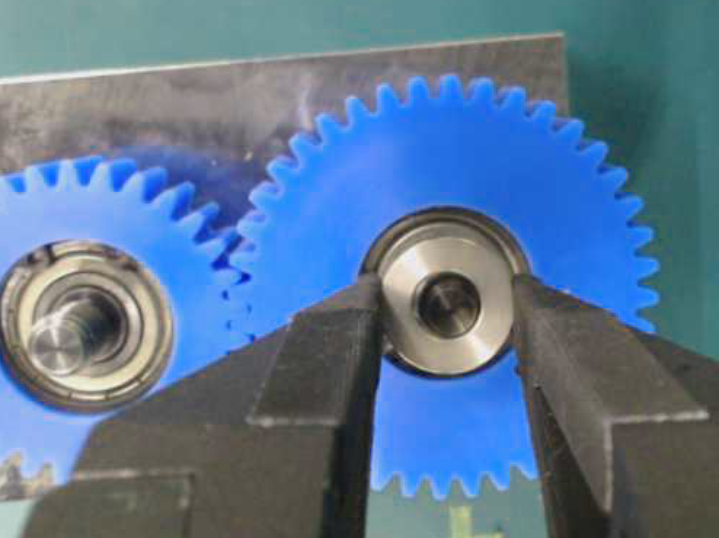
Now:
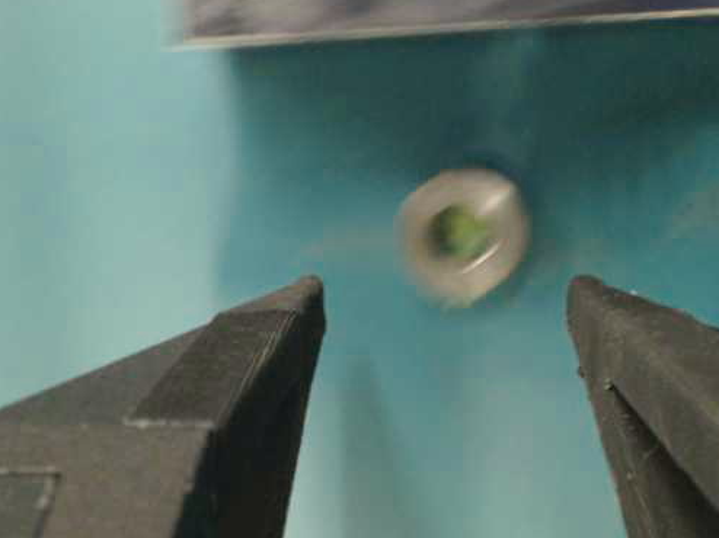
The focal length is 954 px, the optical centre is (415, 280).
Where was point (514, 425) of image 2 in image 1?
out of view
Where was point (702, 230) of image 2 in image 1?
out of view
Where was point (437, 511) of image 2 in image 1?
out of view
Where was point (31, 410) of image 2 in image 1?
on the gripper
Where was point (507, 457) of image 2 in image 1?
out of view
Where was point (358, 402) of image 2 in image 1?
out of view
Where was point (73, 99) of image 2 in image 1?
out of view
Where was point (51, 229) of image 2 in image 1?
out of view
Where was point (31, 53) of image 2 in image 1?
out of view
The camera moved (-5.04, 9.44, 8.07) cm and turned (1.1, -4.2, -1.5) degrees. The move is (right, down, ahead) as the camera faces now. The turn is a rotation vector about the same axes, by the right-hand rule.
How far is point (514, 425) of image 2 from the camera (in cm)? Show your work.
Same point in image 1: out of view, so can't triangulate
Depth by eye ~ 19.4 cm
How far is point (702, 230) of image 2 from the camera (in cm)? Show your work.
Same point in image 1: out of view, so can't triangulate
Depth by eye ~ 18.6 cm
